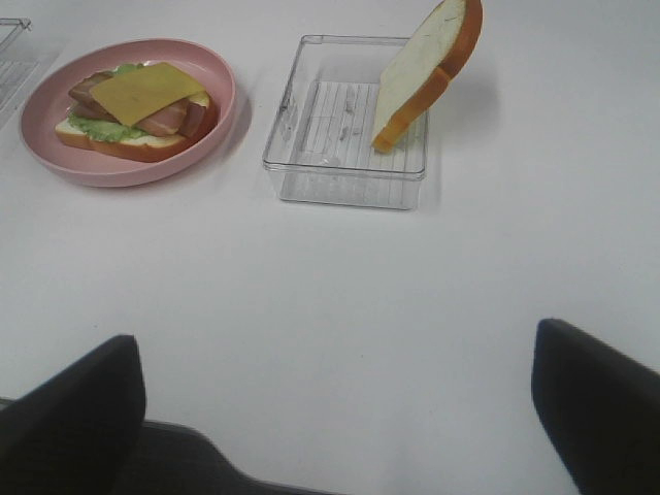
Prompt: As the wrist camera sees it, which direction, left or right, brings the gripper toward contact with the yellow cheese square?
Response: left

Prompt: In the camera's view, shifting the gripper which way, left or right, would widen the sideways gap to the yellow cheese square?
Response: right

